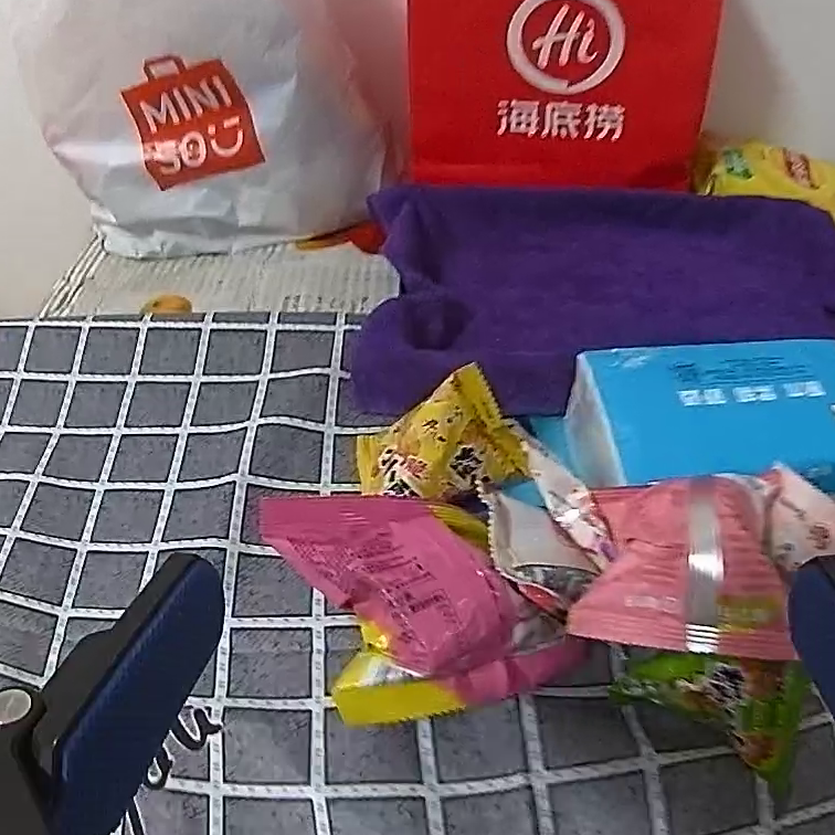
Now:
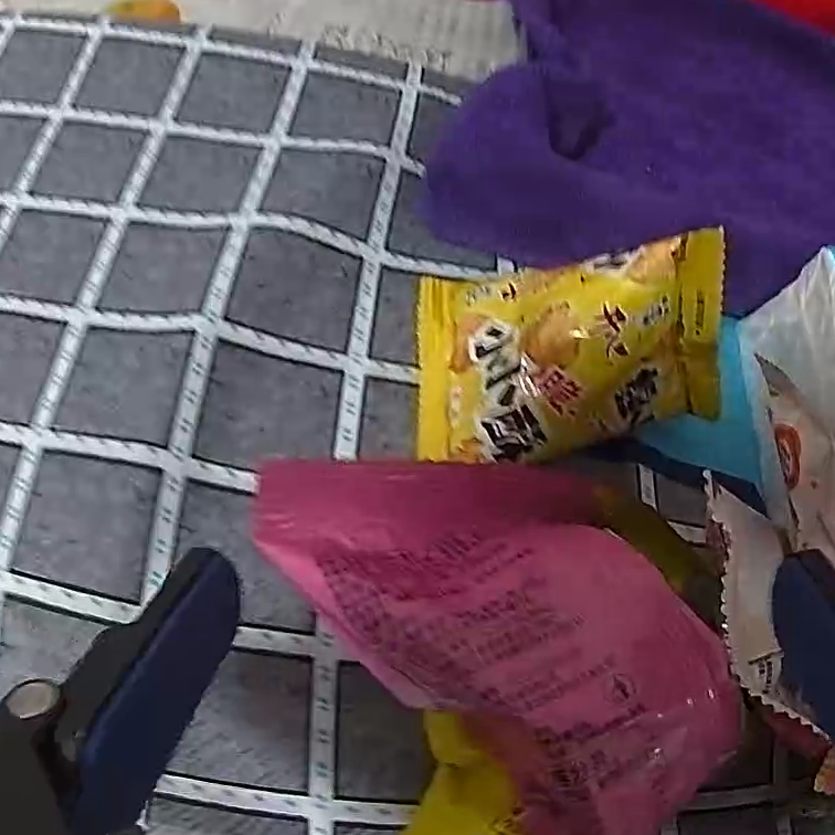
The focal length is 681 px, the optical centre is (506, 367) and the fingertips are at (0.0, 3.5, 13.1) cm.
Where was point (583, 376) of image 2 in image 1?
[426, 457]
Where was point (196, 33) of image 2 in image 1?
[205, 318]
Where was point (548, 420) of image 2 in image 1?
[415, 484]
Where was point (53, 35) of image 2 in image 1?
[116, 330]
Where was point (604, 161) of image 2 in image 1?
[466, 344]
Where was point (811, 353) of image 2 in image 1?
[584, 418]
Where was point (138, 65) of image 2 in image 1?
[174, 343]
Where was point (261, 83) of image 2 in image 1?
[250, 343]
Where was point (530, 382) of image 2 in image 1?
[401, 467]
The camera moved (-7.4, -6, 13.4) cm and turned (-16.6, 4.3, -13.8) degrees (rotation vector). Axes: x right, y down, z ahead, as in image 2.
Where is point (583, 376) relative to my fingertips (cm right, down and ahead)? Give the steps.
Match in image 1: (426, 457)
Lens distortion: small
With the camera's turn undone = (426, 457) rotated by (16.6, -4.3, 13.8) degrees = (377, 231)
Shift in x = 377 - 583 = -206 px
Pixels from centre = 377 - 506 = -129 px
Depth = (focal length * move right - pixels from centre * move ahead) / shift = (681 * (-7.4) - (-129) * 13.4) / (-206) = (-5039.4 - (-1728.6)) / (-206) = -3310.8 / (-206) = 16.1 cm
Right of the camera = (x - centre x) * depth / focal length = (583 - 506) * 16.1 / 681 = 1.8 cm
Down from the camera = (y - centre y) * depth / focal length = (376 - 367) * 16.1 / 681 = 0.2 cm
Offset = (right, down, depth) - fingertips = (1.8, 0.2, 16.1) - (0.0, 3.5, 13.1) = (1.8, -3.3, 3.0) cm
Between the fingers? no
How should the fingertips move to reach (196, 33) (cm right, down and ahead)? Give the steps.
Match in image 1: (205, 318)
Lens distortion: too large to triangulate
Depth ≈ 21.8 cm
Right of the camera ≈ -11.9 cm
Down from the camera ≈ -12.8 cm
Offset = (right, down, depth) - fingertips = (-11.9, -12.8, 21.8) - (0.0, 3.5, 13.1) = (-11.9, -16.3, 8.7) cm
Between the fingers? no
